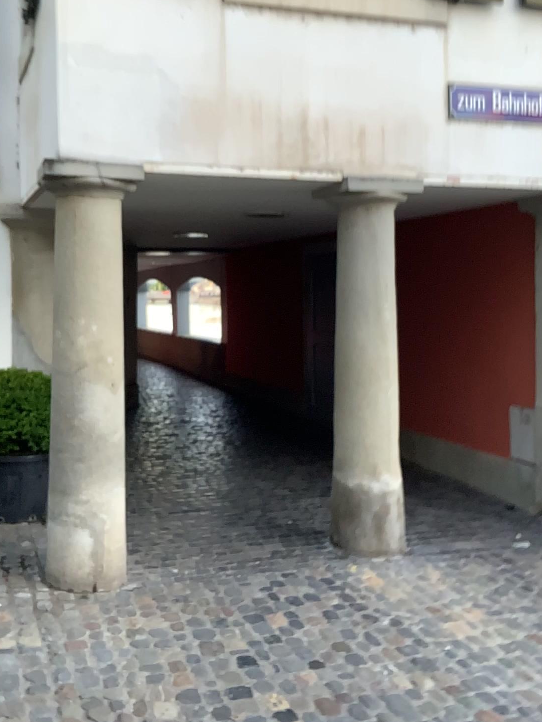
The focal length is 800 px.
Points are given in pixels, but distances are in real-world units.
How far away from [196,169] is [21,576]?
2.34 meters

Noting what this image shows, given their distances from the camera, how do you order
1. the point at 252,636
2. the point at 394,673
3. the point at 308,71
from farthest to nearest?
1. the point at 308,71
2. the point at 252,636
3. the point at 394,673

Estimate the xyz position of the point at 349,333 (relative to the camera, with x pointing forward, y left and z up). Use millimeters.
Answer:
(4749, -462, 163)

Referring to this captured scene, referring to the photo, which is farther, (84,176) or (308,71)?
(308,71)

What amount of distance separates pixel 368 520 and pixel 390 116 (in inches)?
93.2

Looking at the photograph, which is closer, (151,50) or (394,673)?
(394,673)

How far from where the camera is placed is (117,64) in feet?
13.3

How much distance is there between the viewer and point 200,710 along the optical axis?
9.95 ft

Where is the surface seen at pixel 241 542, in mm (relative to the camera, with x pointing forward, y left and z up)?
(4850, 178, -1074)

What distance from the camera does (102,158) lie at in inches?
158

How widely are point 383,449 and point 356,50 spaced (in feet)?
7.68

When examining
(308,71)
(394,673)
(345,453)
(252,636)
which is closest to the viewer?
(394,673)

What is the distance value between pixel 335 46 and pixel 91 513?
2.92m

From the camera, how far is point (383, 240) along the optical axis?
4.72 m

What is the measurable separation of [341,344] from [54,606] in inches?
83.6

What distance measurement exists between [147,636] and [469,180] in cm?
315

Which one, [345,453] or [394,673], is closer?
[394,673]

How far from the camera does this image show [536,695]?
10.5 feet

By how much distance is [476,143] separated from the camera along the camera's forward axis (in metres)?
4.89

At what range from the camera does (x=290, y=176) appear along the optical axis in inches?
177

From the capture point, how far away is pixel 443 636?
369cm

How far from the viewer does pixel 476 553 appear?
4.81 m

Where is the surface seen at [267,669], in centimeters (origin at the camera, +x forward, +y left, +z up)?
(336, 2, -125)
